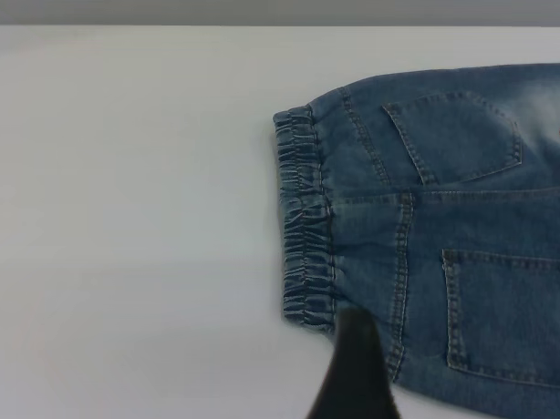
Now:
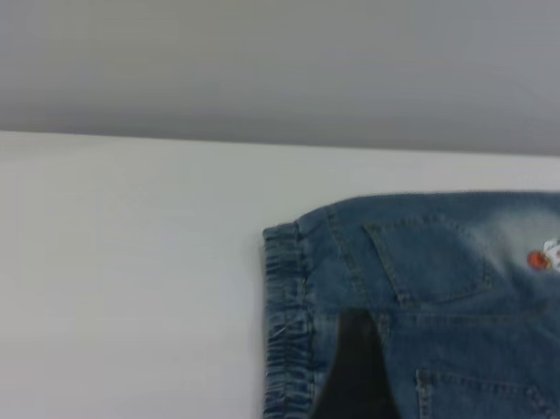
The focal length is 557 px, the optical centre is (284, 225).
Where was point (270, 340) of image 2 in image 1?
[286, 226]
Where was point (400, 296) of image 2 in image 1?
[424, 177]
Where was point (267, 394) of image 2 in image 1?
[287, 279]
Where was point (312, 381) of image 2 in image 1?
[332, 264]
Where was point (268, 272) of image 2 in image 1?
[281, 159]
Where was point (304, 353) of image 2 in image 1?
[323, 238]
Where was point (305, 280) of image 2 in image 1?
[320, 165]
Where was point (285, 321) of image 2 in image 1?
[301, 207]
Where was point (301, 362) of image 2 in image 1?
[320, 246]
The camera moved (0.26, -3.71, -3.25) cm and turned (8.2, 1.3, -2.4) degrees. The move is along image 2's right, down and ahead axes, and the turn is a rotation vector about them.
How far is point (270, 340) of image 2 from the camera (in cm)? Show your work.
Same point in image 1: (286, 226)
Lens distortion: small
Corrected for the turn = (286, 226) rotated by (-8.2, -1.3, 2.4) degrees = (272, 306)
Shift in y = 306 − 340 = -34 px
Pixels from centre = 306 − 225 = 81 px
Depth = (focal length × move down − pixels from centre × move ahead) ÷ shift = (557 × (-3.71) − 81 × (-3.25)) ÷ (-34) = (-2066.47 − (-263.25)) ÷ (-34) = -1803.22 ÷ (-34) = 53.0 cm
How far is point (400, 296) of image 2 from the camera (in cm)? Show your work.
Same point in image 1: (424, 177)
Lens distortion: small
Corrected for the turn = (424, 177) rotated by (-8.2, -1.3, 2.4) degrees = (411, 262)
Shift in y = 262 − 296 = -34 px
Pixels from centre = 262 − 225 = 37 px
Depth = (focal length × move down − pixels from centre × move ahead) ÷ shift = (557 × (-3.71) − 37 × (-3.25)) ÷ (-34) = (-2066.47 − (-120.25)) ÷ (-34) = -1946.22 ÷ (-34) = 57.2 cm
